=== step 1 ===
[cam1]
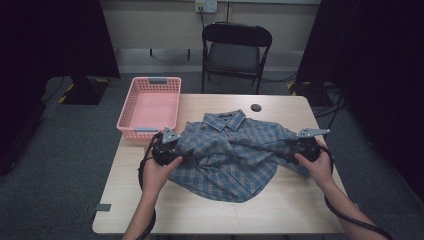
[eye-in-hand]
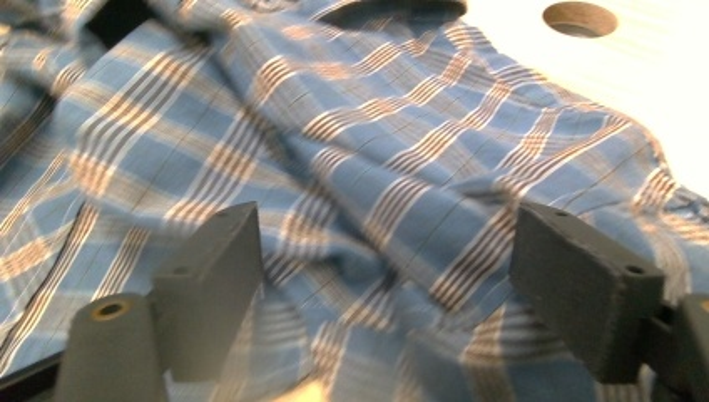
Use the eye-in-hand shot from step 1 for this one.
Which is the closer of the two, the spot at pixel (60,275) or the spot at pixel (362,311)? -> The spot at pixel (362,311).
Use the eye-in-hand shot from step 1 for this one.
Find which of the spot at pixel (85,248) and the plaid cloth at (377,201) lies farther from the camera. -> The spot at pixel (85,248).
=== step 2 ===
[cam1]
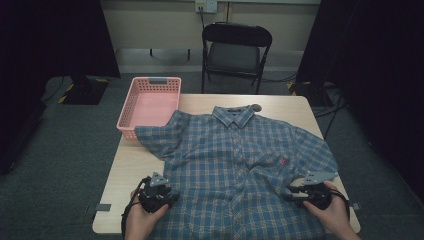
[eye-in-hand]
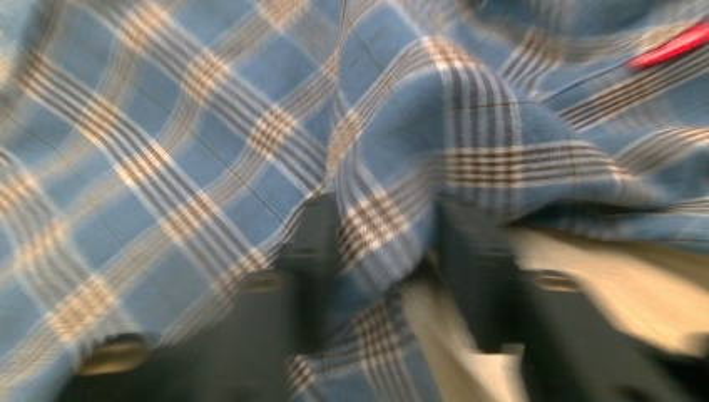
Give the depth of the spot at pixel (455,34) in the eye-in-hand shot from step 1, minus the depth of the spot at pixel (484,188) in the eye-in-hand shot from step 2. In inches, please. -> 5.7 inches.
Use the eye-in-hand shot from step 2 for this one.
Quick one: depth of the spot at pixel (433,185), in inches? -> 3.8 inches.
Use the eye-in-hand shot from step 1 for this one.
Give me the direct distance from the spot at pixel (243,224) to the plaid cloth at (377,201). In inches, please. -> 2.2 inches.
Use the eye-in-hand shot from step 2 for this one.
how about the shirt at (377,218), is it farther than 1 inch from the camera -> Yes.
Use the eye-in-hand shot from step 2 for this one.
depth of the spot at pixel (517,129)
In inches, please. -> 3.6 inches.
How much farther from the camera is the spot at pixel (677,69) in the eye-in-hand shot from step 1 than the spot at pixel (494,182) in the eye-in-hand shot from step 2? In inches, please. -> 4.9 inches.
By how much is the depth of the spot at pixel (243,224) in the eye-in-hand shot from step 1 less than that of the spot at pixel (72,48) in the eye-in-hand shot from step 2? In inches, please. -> 3.9 inches.
